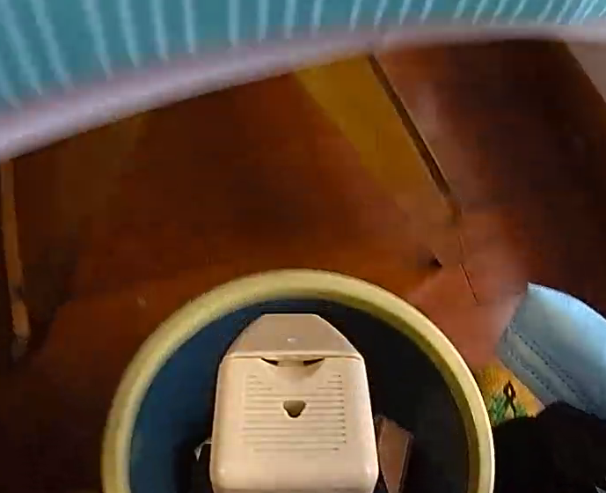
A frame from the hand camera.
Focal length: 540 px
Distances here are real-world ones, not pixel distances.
Euclidean the spot at <174, 439>–the spot at <523, 222>: 53.1 cm
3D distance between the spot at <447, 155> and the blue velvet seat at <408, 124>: not in the image
